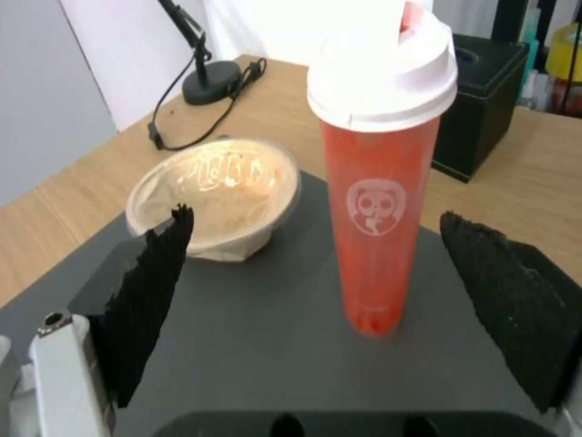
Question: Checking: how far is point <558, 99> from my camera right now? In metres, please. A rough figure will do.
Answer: It's about 0.58 m away.

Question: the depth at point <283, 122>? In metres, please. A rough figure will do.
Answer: 0.56 m from the camera.

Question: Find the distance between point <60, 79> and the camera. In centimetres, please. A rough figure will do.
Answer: Roughly 89 cm from the viewpoint.

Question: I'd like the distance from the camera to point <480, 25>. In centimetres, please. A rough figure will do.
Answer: 65 cm.

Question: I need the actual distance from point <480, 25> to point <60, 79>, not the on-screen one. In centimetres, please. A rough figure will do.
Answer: About 115 cm.

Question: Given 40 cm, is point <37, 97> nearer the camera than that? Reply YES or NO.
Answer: NO

